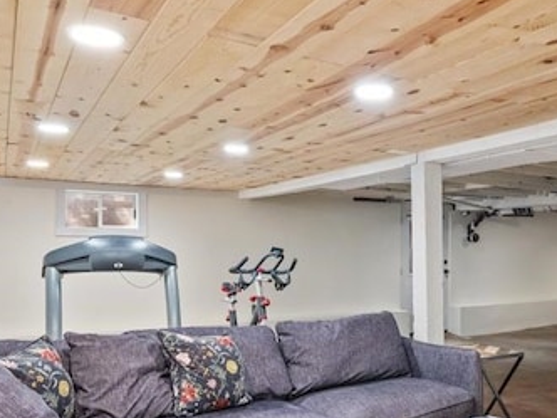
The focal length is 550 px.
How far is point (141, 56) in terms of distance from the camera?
217 cm

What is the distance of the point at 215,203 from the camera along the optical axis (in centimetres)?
701

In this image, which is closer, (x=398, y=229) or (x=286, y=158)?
(x=286, y=158)

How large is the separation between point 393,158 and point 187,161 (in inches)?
67.1

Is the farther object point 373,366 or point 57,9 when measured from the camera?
point 373,366

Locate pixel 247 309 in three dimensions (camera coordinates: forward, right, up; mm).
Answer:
(7107, -374, -1295)

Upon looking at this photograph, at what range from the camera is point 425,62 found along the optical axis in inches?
83.4

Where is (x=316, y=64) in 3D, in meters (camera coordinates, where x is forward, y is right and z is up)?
(2.18, 0.16, 0.55)

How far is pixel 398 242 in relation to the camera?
316 inches

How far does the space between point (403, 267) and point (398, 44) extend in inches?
253

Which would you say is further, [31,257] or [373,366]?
[31,257]

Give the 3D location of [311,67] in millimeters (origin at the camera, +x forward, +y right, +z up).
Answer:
(2221, 138, 547)

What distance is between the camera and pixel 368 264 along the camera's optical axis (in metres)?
7.80

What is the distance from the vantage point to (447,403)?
2.97 m

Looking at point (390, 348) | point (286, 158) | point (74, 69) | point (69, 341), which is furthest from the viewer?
point (286, 158)

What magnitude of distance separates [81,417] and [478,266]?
24.3 ft

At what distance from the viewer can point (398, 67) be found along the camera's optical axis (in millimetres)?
2185

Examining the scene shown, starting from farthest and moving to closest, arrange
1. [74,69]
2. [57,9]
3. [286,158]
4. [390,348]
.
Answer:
[286,158], [390,348], [74,69], [57,9]

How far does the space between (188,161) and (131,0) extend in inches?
122

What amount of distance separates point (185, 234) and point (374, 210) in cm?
273

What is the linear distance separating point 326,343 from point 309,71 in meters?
1.79

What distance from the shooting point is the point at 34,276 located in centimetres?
625

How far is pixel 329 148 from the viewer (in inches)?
157
